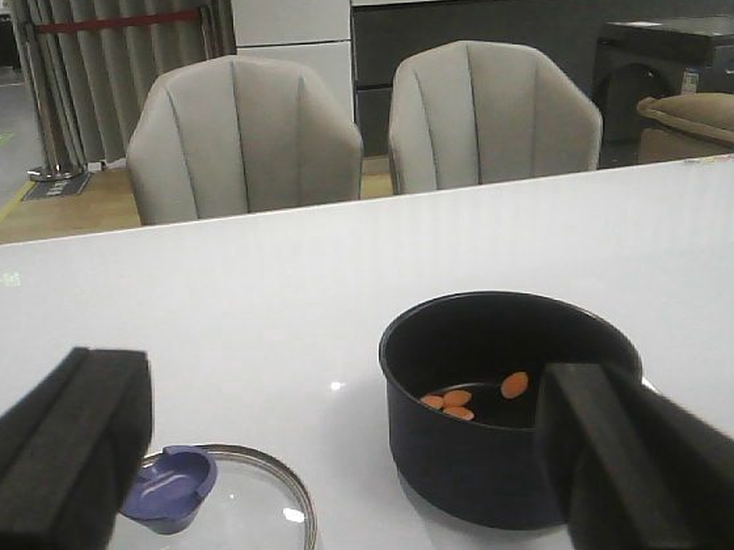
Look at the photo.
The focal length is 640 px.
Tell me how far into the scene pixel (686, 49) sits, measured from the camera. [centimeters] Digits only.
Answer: 202.5
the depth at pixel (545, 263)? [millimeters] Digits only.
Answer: 762
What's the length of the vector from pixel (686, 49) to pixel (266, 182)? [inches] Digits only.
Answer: 57.0
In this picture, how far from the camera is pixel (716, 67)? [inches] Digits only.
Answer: 76.5
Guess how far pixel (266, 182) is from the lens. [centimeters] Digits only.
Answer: 142.9
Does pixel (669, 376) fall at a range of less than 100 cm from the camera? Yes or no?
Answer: yes
